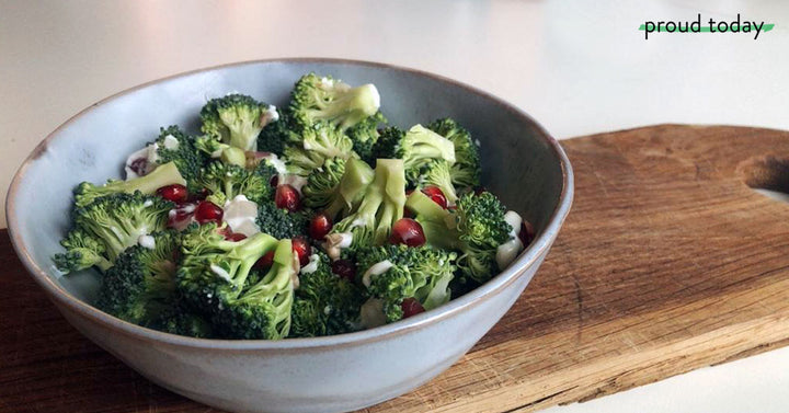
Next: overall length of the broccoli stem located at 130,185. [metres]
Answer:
around 0.045 meters
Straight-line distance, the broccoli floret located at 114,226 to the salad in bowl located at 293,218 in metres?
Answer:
approx 0.069 meters
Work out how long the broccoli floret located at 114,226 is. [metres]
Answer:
About 0.049 meters, I think.
